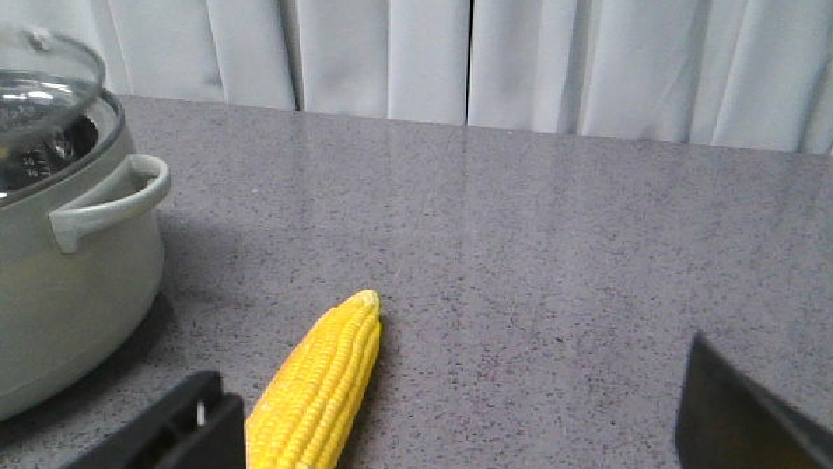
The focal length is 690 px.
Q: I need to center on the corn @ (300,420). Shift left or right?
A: left
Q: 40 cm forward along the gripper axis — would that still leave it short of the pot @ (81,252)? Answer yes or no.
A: No.
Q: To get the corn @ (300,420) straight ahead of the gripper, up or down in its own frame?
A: down
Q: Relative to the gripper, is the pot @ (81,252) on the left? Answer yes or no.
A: Yes.
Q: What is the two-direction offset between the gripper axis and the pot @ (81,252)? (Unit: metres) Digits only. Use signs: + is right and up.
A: (-0.19, -0.07)
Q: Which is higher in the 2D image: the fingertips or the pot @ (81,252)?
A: The pot @ (81,252).
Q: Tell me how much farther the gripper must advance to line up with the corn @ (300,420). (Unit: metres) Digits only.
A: 0.18
